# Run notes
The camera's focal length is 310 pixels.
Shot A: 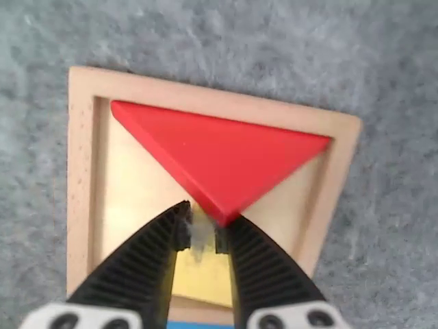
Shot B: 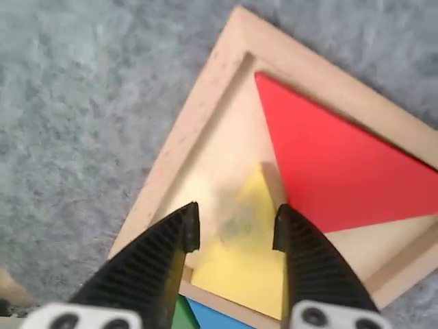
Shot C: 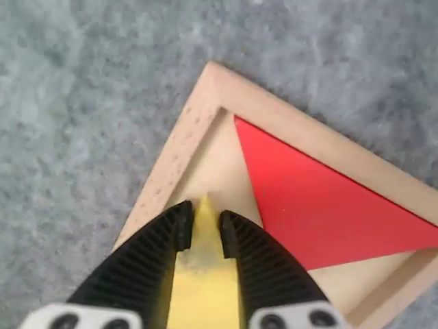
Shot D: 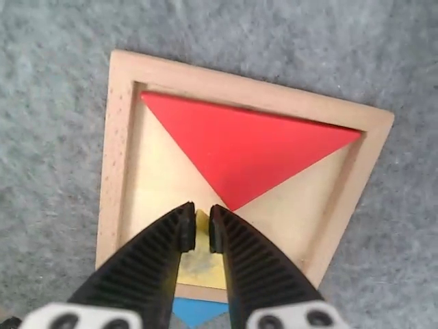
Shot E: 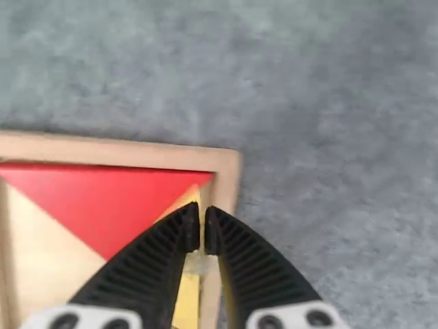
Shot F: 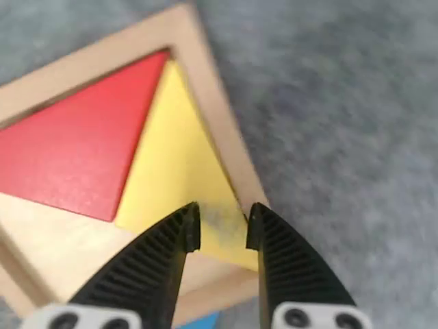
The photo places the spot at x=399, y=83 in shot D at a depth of 14.5 centimetres.
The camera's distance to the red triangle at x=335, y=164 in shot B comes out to 12.2 centimetres.
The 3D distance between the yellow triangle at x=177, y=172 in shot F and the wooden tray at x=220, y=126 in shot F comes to 2.7 centimetres.
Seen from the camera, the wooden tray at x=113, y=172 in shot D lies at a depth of 14.7 centimetres.
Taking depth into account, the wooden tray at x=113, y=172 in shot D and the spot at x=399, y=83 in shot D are 14.0 centimetres apart.
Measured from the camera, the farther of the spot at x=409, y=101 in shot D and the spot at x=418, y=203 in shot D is the spot at x=418, y=203 in shot D.
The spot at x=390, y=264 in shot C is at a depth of 14.2 centimetres.
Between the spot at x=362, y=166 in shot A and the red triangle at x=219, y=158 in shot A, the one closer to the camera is the red triangle at x=219, y=158 in shot A.
